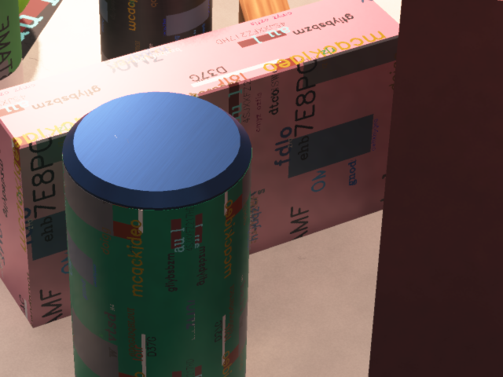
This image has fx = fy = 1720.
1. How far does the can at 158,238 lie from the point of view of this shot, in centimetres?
Close to 58.4 centimeters.
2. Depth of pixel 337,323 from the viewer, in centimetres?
The depth is 70.7 centimeters.
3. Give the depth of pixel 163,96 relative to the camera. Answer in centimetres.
Roughly 61.9 centimeters from the viewpoint.
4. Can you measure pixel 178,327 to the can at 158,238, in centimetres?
roughly 4.2 centimeters
